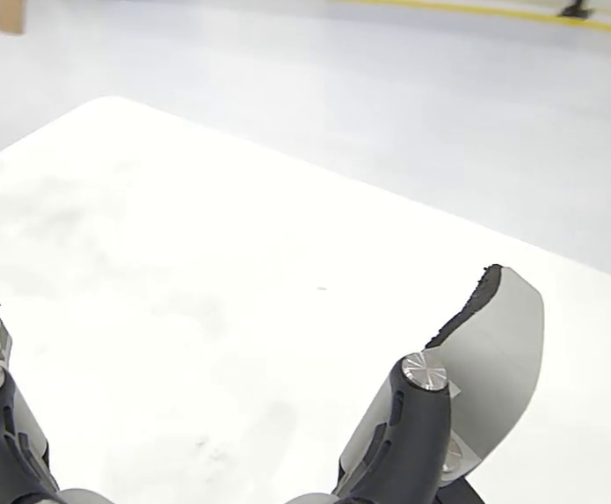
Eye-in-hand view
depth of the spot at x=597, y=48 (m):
2.03
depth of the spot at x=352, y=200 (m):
0.47
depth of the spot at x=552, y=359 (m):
0.34
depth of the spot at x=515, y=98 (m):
1.79
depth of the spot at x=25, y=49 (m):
2.67
